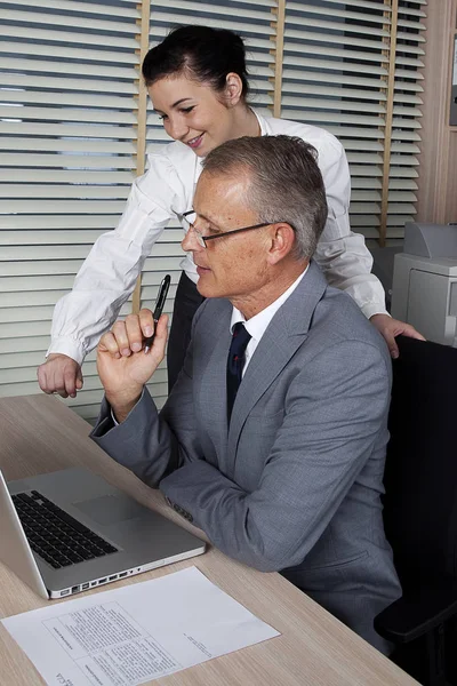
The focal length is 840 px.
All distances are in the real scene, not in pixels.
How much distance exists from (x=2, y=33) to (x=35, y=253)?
71 centimetres

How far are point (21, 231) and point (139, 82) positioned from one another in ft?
2.17

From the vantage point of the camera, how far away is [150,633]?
1.10 m

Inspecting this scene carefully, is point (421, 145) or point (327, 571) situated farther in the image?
point (421, 145)

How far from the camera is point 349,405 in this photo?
1.37m

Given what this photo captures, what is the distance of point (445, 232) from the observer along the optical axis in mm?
2994

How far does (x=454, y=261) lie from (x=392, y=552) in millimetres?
1590

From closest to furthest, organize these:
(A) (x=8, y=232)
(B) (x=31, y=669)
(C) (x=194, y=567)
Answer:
(B) (x=31, y=669)
(C) (x=194, y=567)
(A) (x=8, y=232)

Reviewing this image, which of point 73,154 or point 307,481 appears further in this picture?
point 73,154

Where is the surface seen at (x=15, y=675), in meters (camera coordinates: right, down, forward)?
(-0.25, 0.40, 1.01)

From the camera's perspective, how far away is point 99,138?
2.98m

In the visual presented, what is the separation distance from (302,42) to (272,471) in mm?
2486

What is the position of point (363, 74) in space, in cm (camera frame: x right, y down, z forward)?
(57, -113, 356)

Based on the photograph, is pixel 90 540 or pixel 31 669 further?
pixel 90 540

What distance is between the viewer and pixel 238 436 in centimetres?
151

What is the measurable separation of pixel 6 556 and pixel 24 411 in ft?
2.71

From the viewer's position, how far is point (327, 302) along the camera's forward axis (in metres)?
1.53

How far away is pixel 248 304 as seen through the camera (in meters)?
1.57

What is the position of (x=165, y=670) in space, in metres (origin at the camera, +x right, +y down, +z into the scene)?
(-0.08, 0.40, 1.02)

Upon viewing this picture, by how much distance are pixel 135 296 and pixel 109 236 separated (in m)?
0.91

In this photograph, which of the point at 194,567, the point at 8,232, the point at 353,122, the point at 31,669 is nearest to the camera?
the point at 31,669

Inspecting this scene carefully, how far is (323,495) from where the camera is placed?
1310 mm

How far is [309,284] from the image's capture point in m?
1.53
